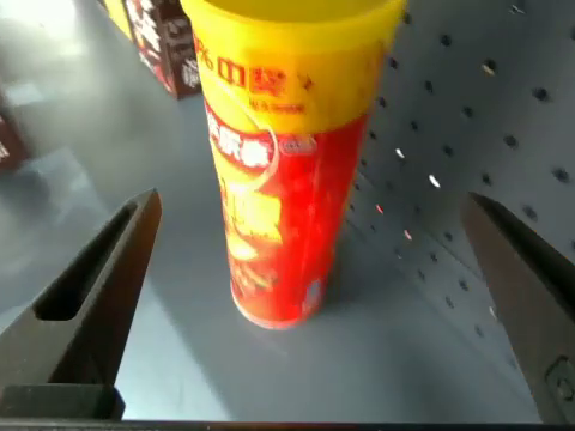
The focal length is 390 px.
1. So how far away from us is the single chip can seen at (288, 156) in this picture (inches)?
Roughly 5.8 inches from the viewpoint.
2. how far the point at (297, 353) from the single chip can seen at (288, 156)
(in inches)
They're about 6.8 inches apart.
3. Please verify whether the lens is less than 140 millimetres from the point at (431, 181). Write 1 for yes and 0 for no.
0
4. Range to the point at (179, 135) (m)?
0.385 metres or so.
